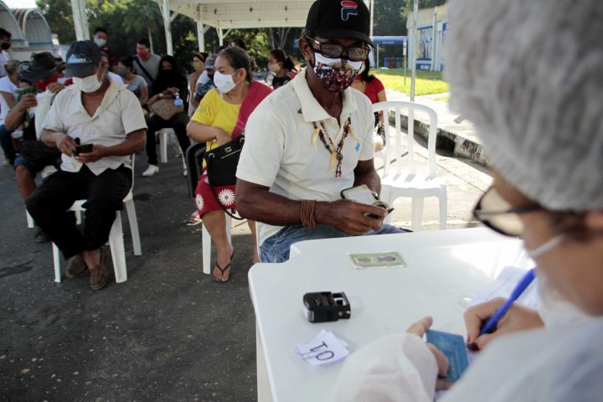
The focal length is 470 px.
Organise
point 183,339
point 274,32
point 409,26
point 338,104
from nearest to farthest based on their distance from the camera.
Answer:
point 338,104 < point 183,339 < point 409,26 < point 274,32

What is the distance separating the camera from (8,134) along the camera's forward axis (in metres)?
5.33

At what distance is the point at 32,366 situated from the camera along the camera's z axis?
2316mm

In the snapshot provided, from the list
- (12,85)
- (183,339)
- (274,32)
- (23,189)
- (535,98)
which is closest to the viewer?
(535,98)

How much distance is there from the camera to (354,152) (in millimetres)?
2090

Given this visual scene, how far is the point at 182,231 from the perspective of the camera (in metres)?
4.03

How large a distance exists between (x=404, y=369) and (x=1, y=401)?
2.12m

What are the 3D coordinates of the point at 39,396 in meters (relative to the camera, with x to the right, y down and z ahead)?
(-1.17, 0.88, 2.12)

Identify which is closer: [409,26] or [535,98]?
[535,98]

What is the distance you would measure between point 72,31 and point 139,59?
142 feet

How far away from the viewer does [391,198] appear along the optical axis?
125 inches

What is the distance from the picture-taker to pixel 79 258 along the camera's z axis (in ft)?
10.7

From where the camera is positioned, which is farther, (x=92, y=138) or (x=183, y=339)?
(x=92, y=138)

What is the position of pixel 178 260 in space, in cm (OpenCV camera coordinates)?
(-90, 44, 346)

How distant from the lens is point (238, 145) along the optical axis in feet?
9.41

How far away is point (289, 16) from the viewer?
1061 centimetres

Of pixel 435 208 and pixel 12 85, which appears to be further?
pixel 12 85

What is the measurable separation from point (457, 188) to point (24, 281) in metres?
3.92

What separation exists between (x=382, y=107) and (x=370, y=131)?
143cm

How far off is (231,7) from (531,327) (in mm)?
10106

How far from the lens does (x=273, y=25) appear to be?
13.1 meters

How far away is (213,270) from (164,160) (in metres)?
3.69

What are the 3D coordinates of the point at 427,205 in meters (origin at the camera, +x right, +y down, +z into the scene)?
(1.19, 0.04, 4.45)
